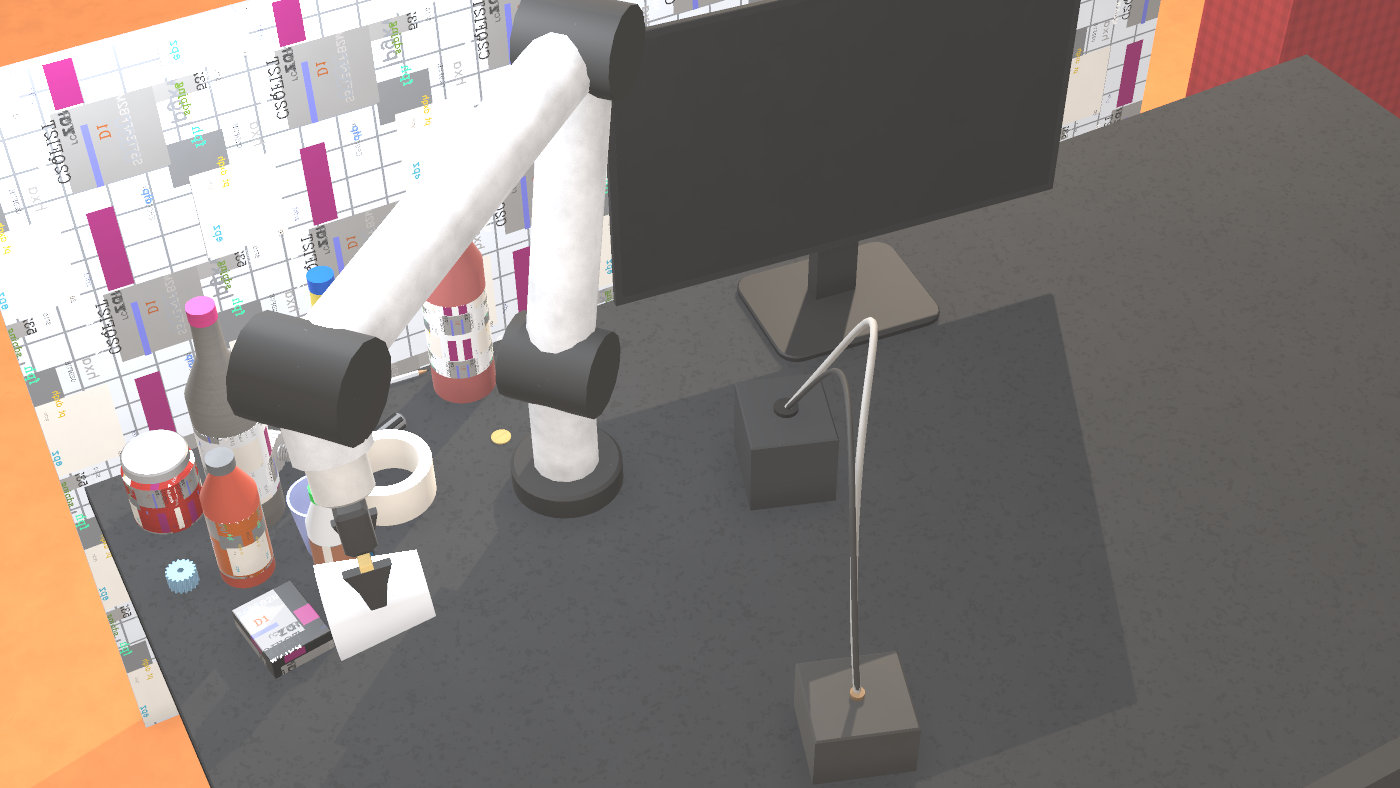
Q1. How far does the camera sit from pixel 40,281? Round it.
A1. Its depth is about 232cm.

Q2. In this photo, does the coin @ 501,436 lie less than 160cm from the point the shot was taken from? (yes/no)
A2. No.

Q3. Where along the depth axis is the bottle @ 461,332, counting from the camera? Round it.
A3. Estimated at 214cm.

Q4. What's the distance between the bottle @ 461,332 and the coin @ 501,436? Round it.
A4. It comes to 13cm.

